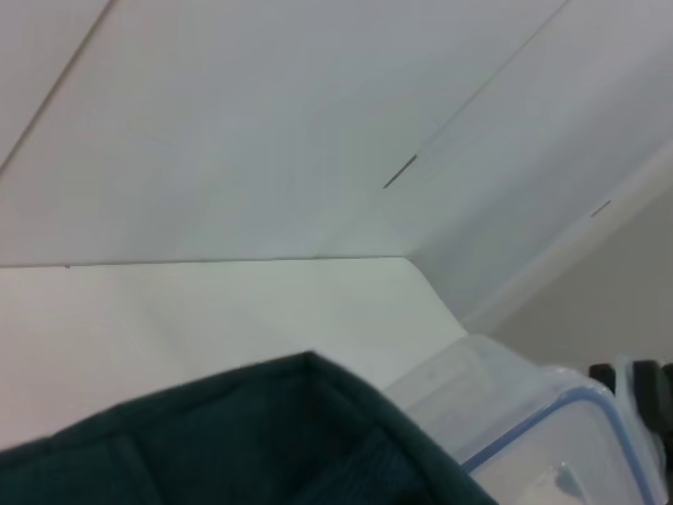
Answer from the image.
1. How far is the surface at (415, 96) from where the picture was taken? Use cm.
about 57.6 cm
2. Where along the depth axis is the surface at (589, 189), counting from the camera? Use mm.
about 1094 mm
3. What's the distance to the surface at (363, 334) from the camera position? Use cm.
about 71.5 cm
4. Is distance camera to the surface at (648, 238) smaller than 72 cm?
no
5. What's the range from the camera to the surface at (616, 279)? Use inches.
about 56.8 in
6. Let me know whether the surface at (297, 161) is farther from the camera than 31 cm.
yes
